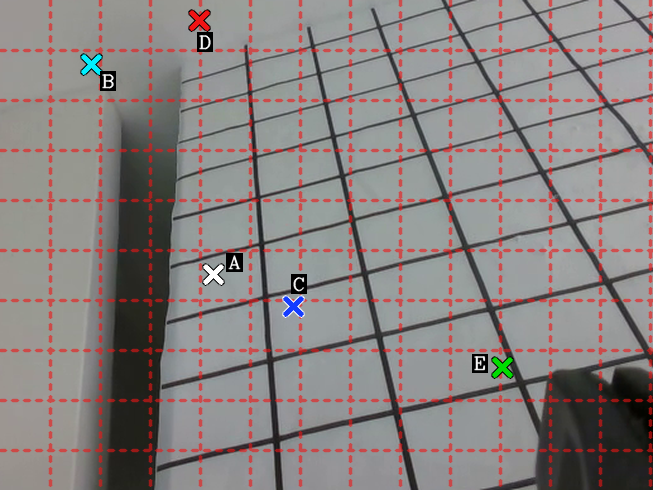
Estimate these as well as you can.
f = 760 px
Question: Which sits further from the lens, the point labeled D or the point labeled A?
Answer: I think the point labeled D.

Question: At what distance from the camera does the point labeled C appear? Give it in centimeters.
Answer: Roughly 35.5 cm from the viewpoint.

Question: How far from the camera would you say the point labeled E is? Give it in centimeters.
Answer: Maybe 30.6 cm.

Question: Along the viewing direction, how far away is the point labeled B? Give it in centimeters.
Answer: I'd estimate 55.5 cm.

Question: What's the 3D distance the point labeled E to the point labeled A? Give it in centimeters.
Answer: Looks like 15.3 cm.

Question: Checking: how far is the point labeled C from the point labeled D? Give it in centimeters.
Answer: Around 27.8 cm, point to point.

